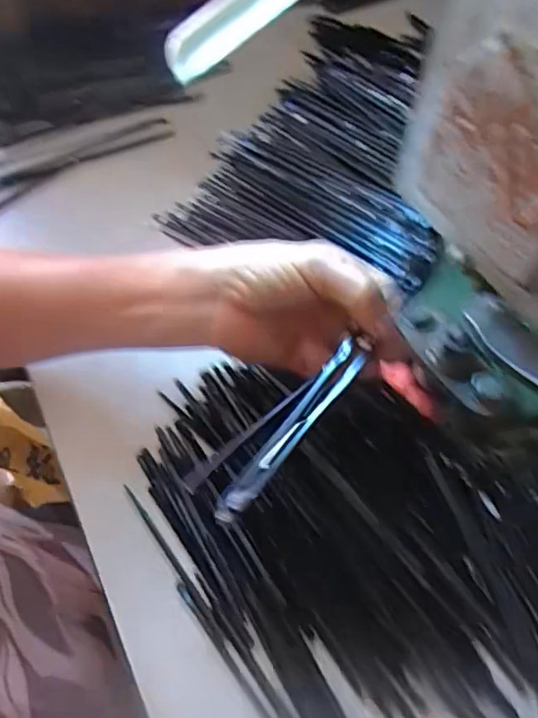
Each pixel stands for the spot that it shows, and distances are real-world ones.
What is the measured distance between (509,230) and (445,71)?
5.7 cm

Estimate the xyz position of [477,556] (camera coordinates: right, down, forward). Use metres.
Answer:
(0.110, 0.104, 0.296)

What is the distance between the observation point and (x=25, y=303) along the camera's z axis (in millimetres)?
293

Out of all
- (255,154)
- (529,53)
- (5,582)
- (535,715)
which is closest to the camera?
(529,53)

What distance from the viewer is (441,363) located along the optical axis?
0.312 m

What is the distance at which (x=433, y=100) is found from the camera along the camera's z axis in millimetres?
184

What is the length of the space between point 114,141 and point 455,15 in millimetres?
390

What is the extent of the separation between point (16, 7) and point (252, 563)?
2.310ft

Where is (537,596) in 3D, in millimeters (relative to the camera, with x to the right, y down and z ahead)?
(137, 120, 288)

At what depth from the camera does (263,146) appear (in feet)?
1.424

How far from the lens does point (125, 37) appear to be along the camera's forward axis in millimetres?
527

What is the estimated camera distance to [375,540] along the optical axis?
291 millimetres

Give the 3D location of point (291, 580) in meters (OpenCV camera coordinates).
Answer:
(0.011, 0.114, 0.286)

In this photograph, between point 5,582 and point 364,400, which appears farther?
point 364,400

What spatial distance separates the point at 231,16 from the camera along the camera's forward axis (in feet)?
0.707

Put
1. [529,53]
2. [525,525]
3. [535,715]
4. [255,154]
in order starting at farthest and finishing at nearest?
[255,154]
[525,525]
[535,715]
[529,53]

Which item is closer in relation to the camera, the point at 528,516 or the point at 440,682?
the point at 440,682

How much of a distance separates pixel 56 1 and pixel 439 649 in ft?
2.343

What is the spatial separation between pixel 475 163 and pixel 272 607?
0.231 metres

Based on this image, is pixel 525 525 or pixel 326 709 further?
pixel 525 525

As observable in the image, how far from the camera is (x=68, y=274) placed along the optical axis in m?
0.288

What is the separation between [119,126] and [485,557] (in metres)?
0.455

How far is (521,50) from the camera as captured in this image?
14.2cm
